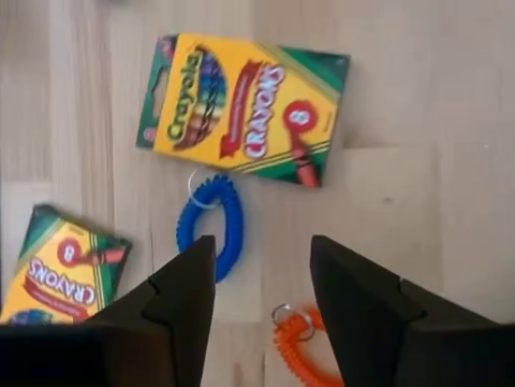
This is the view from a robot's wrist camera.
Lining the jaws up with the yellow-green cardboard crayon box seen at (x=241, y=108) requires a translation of one centimetre left and three centimetres up.
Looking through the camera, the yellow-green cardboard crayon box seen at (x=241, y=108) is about nineteen centimetres away.
